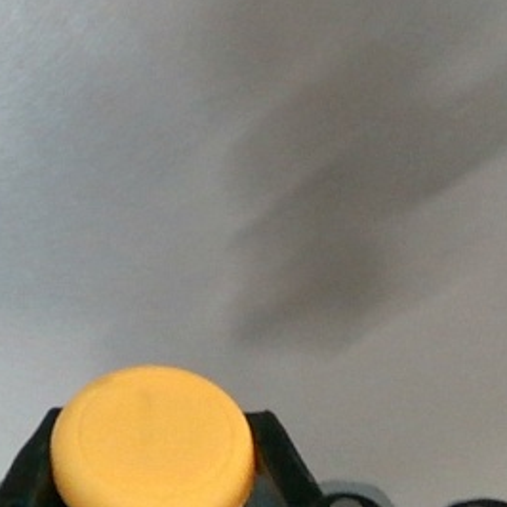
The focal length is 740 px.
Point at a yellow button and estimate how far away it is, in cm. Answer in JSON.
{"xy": [151, 446], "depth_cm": 13.8}
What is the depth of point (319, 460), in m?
0.260
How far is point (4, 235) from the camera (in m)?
0.224
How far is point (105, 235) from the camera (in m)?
0.220
